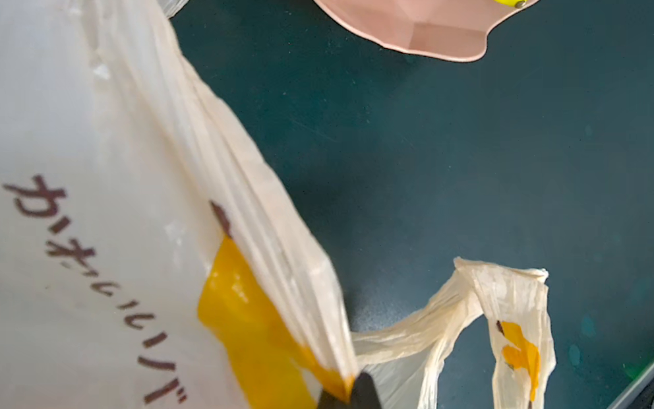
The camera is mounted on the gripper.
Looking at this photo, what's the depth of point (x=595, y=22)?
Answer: 16.8 inches.
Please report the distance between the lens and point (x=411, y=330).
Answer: 7.5 inches.
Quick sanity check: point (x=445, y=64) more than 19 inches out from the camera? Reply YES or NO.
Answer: NO.
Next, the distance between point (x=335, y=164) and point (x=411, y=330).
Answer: 5.6 inches.
